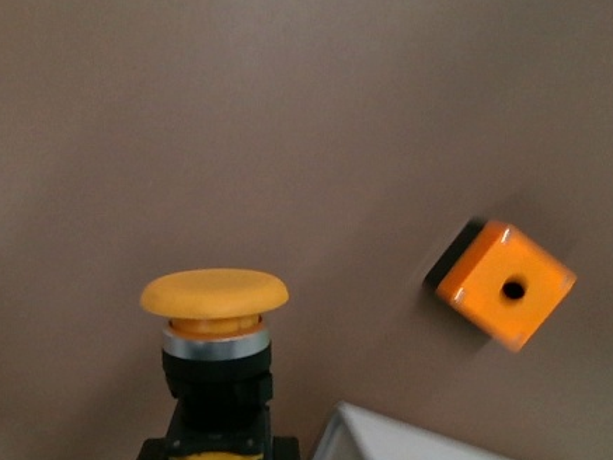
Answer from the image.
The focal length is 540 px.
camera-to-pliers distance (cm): Not in frame
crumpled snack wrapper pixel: No crumpled snack wrapper visible
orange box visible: Yes
